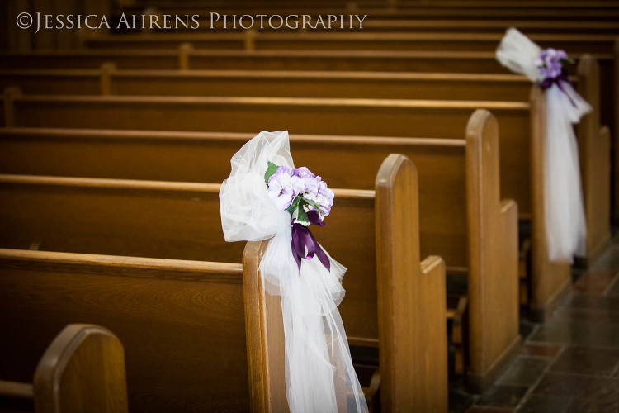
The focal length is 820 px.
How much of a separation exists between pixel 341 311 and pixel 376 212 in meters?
0.48

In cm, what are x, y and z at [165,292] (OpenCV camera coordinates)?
(-37, 22, 210)

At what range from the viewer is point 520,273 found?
3.85m

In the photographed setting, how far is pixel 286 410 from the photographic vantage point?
2.09 m

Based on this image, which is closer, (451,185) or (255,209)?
(255,209)

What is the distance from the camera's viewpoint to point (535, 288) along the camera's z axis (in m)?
3.82

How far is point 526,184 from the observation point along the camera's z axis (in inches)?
152

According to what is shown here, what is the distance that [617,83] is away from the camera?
4996mm

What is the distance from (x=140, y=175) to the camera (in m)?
3.58

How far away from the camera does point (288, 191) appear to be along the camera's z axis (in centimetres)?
190

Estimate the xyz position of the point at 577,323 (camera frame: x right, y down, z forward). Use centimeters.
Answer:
(124, 54, 381)

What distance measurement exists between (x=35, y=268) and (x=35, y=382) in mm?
992

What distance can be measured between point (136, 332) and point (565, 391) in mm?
1804

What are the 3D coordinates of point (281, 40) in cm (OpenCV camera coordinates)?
(-21, -121, 600)

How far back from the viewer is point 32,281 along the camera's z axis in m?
2.19

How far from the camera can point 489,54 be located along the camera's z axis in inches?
193

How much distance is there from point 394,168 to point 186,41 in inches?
164

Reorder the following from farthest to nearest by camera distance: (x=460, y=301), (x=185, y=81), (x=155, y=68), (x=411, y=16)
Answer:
1. (x=411, y=16)
2. (x=155, y=68)
3. (x=185, y=81)
4. (x=460, y=301)

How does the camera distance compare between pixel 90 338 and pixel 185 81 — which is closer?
pixel 90 338

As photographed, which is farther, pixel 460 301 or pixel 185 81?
pixel 185 81

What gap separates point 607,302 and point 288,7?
14.3ft

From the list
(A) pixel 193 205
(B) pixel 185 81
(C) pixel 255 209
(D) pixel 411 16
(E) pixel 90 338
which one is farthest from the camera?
(D) pixel 411 16

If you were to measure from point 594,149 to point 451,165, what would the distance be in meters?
1.62
